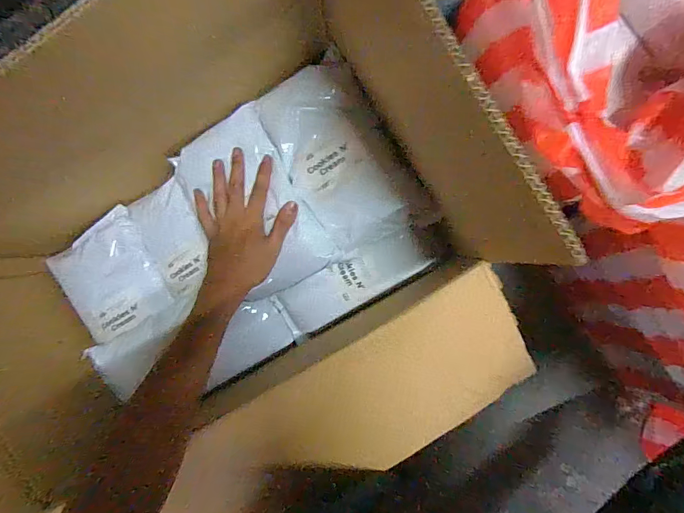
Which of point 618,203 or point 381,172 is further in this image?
point 381,172

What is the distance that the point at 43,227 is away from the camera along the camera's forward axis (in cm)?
61.3

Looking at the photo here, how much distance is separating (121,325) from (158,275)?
91 millimetres

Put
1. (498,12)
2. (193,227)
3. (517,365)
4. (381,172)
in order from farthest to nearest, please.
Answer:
(193,227) → (381,172) → (517,365) → (498,12)

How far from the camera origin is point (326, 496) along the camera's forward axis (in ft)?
1.42

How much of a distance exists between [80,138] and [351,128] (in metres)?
0.45

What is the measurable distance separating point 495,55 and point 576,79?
0.17m

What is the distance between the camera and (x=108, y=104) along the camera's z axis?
2.295 feet

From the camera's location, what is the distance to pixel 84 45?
2.023ft

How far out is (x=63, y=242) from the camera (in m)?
0.66

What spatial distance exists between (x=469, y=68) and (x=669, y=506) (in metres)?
0.51

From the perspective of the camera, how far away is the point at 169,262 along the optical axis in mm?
579

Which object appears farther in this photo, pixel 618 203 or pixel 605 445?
pixel 605 445

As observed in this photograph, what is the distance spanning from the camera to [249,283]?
1.573 feet

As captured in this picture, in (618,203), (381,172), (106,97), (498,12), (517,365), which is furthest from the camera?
(106,97)

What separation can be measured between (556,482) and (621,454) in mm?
104

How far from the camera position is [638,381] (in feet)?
1.88

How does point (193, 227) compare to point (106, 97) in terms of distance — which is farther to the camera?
point (106, 97)

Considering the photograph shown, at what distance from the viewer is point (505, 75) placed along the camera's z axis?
39.6cm

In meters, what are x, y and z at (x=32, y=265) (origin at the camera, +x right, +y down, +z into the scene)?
(-0.498, 0.014, 0.615)

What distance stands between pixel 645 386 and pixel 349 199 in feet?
1.69

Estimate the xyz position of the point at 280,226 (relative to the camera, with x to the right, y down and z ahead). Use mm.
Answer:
(-79, -39, 492)

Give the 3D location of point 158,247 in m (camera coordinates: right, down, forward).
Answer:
(-0.285, -0.013, 0.593)
